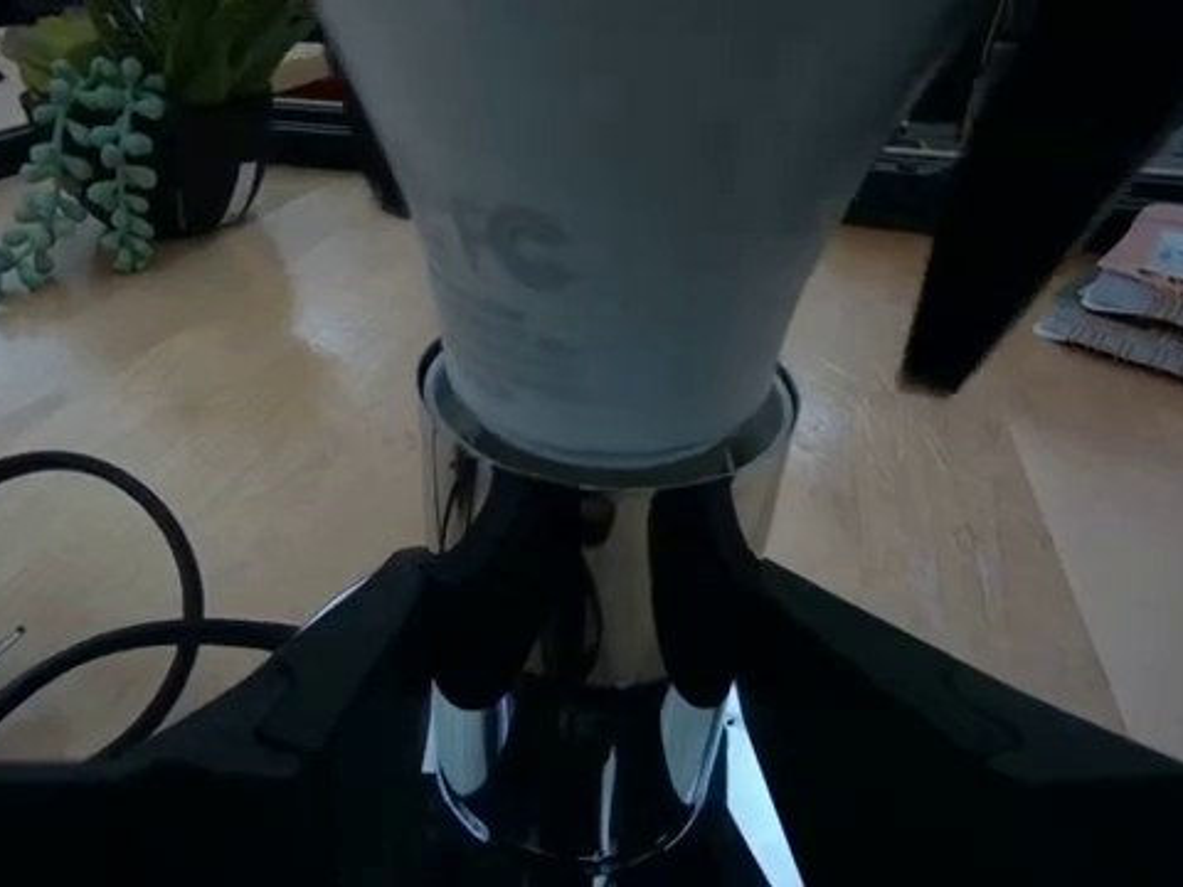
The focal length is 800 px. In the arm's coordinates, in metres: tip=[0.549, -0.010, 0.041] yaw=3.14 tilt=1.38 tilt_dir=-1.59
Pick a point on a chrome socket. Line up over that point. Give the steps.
Chrome socket: at (580, 651)
Where the gripper would land: (556, 784)
Gap right in the image ≈ -0.003 m
Gap up in the image ≈ -0.020 m, after correcting for the viewing angle (in raw pixels, the point is above the landing spot)
Image right, in the arm's axes = (cos(yaw), sin(yaw)) = (cos(3.14), sin(3.14)) = (-1.000, 0.002)
Image up, in the arm's axes = (-sin(yaw), cos(yaw)) = (-0.002, -1.000)
Move = gap right · image right + gap up · image up = -0.003 · (-1.000, 0.002) + (-0.020) · (-0.002, -1.000) = (0.003, 0.020) m
Goal = tip + move = (0.549, -0.010) + (0.003, 0.020) = (0.552, 0.010) m
Distance to move = √(0.003² + 0.020²) = 0.02022 m
Lined up before the move (within 0.02 m)? 0.02022 ≥ 0.02, so no
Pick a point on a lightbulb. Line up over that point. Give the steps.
Lightbulb: at (612, 225)
Where the gripper would land: (556, 784)
Gap right in the image ≈ -0.005 m, after correcting for the viewing angle (in raw pixels, the point is right of the landing spot)
Gap up in the image ≈ -0.022 m, after correcting for the viewing angle (in raw pixels, the point is above the landing spot)
Image right, in the arm's axes = (cos(yaw), sin(yaw)) = (cos(3.14), sin(3.14)) = (-1.000, 0.002)
Image up, in the arm's axes = (-sin(yaw), cos(yaw)) = (-0.002, -1.000)
Move = gap right · image right + gap up · image up = -0.005 · (-1.000, 0.002) + (-0.022) · (-0.002, -1.000) = (0.005, 0.022) m
Goal = tip + move = (0.549, -0.010) + (0.005, 0.022) = (0.554, 0.012) m
Distance to move = √(0.005² + 0.022²) = 0.023 m
Lined up before the move (within 0.02 m)? 0.023 ≥ 0.02, so no
